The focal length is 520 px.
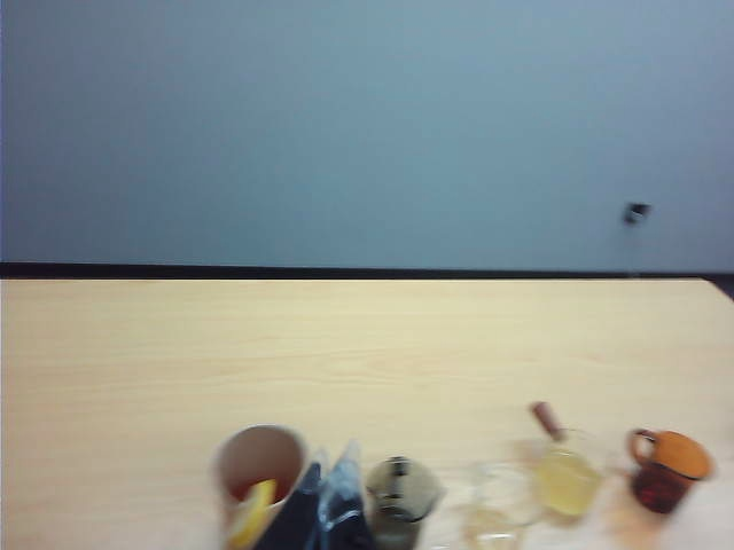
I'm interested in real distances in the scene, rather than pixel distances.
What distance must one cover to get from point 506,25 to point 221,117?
0.948 meters

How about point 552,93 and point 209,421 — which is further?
point 552,93

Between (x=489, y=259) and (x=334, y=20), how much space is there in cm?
114.3

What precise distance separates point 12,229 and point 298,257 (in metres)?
0.924

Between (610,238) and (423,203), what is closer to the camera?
(423,203)

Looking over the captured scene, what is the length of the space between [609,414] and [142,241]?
5.286 ft

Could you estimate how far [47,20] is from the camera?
54.00 inches

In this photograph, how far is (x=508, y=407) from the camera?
24.28 inches

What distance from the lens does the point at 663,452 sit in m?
0.526

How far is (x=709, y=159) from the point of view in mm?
2173

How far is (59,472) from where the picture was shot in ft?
1.560

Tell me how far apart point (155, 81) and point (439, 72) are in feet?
2.872

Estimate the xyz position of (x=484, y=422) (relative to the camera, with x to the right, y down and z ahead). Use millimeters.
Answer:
(122, 166, 592)

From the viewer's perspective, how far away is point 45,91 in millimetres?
1466

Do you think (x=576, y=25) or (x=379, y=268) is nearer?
(x=576, y=25)

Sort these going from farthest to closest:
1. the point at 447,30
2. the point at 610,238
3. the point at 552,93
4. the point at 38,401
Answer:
the point at 610,238 → the point at 552,93 → the point at 447,30 → the point at 38,401

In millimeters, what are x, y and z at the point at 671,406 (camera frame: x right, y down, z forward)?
(367, 162, 653)

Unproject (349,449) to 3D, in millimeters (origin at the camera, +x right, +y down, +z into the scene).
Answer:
(-28, 178, 533)

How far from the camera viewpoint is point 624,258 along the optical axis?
2.403 m

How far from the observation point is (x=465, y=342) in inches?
27.93

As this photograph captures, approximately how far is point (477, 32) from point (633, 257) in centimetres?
132.8

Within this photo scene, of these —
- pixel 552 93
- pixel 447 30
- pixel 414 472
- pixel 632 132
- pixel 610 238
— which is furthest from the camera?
pixel 610 238

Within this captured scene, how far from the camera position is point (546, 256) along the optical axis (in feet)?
7.534
